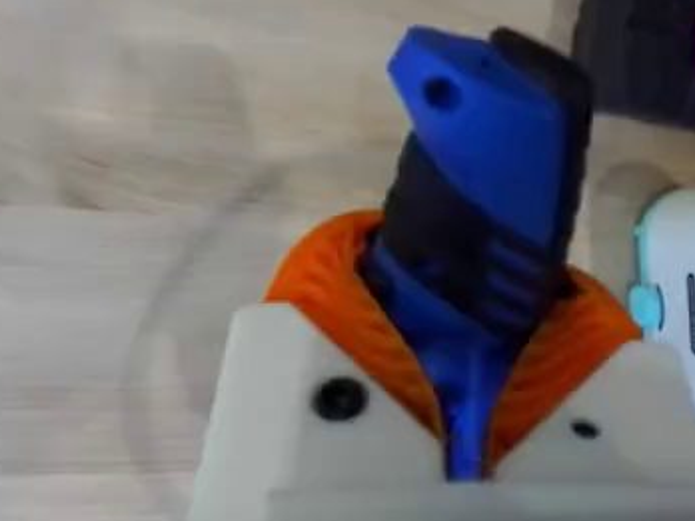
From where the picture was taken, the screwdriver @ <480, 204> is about 16.2 centimeters away.
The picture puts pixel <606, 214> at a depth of 43.5 centimeters.
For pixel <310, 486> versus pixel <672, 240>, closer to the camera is pixel <310, 486>.
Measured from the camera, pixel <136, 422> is 41.5 centimeters away.
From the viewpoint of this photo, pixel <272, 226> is 41.6 centimeters away.
